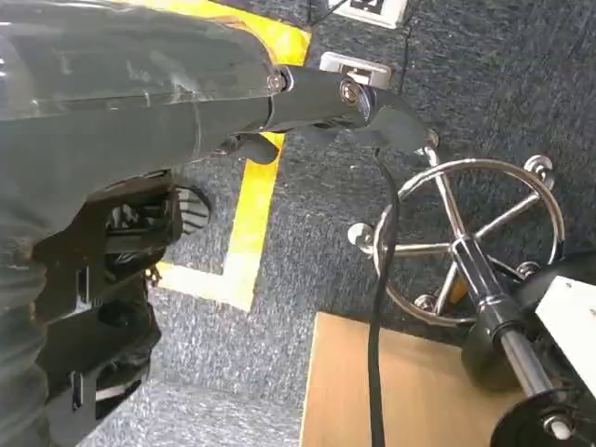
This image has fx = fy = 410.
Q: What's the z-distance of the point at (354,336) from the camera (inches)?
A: 30.9 in, roughly.
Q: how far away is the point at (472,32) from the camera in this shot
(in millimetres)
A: Approximately 620 mm.
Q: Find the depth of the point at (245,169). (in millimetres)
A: 737 mm from the camera.
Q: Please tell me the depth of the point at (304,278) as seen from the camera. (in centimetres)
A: It's 80.5 cm away.
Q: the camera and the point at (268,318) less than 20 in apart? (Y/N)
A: N
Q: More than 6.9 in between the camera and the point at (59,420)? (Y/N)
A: Y
